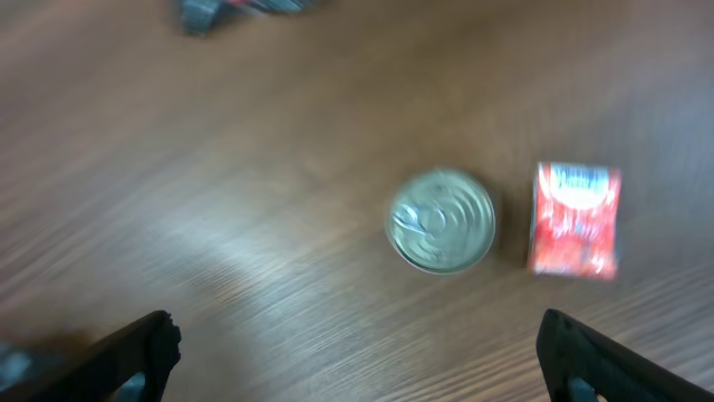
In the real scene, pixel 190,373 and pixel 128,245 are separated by 13.4 cm, point to point.
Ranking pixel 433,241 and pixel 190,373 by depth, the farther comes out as pixel 190,373.
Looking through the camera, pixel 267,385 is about 30.5 cm away.
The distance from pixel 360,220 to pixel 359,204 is 1.3 cm.
